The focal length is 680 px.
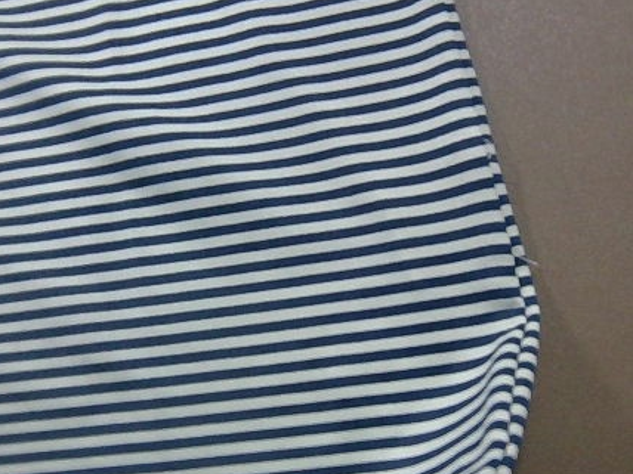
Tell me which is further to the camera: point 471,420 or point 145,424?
point 145,424

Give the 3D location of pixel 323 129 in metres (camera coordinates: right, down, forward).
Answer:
(0.002, -0.034, 0.220)

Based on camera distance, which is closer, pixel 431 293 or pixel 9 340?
pixel 431 293

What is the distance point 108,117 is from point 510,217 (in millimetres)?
133

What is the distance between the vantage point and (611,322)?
193 mm

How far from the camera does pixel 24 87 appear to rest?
0.792 ft

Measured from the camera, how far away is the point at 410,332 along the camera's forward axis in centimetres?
20.2

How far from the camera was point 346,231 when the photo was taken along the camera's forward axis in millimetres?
211

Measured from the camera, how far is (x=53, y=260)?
228mm

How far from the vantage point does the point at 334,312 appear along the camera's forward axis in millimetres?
207

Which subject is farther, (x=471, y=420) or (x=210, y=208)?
(x=210, y=208)

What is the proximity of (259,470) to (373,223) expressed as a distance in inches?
3.22

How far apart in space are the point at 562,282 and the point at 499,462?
57mm

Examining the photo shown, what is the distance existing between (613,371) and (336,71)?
12.6cm

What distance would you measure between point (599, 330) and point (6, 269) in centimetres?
18.8

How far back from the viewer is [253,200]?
8.55 inches

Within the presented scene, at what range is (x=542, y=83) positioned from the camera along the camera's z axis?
0.689ft

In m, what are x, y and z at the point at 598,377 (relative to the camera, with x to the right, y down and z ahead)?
(0.082, 0.041, 0.191)

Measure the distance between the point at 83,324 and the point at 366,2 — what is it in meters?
0.14

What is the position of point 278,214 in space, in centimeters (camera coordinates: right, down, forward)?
(-1.2, -0.7, 21.5)

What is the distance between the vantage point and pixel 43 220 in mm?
232
